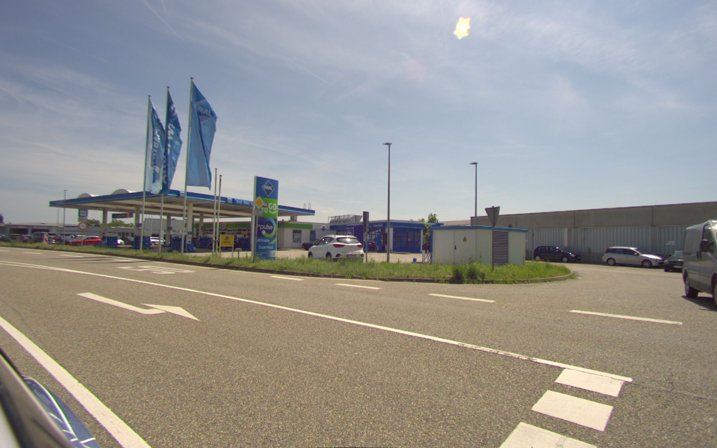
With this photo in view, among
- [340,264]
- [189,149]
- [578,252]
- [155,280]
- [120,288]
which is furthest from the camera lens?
[578,252]

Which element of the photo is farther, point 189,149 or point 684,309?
point 189,149

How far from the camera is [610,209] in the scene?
31.7 meters

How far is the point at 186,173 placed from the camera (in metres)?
20.8

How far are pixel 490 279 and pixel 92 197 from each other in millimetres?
45596

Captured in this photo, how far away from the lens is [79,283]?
35.7 feet

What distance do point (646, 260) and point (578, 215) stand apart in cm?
761

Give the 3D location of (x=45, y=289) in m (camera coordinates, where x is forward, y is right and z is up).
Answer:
(9.78, -8.06, -1.72)

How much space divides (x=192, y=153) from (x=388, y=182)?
36.5ft

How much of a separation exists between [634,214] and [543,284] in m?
23.5

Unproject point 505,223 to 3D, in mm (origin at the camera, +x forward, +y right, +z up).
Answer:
(40651, 16597, -119)

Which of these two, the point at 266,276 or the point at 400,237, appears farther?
the point at 400,237

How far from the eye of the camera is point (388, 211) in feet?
62.4

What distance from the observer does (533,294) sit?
9.70 metres

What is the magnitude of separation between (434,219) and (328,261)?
35.2 meters

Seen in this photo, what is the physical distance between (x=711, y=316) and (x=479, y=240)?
968 cm

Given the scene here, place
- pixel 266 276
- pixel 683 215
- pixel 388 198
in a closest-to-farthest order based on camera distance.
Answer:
pixel 266 276
pixel 388 198
pixel 683 215

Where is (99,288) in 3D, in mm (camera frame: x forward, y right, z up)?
(9987, -6792, -1710)

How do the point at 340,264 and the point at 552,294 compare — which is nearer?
the point at 552,294

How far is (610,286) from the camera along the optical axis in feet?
43.7

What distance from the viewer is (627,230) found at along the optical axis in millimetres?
30718

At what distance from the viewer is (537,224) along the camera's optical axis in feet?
122

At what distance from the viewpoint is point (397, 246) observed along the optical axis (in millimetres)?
50927
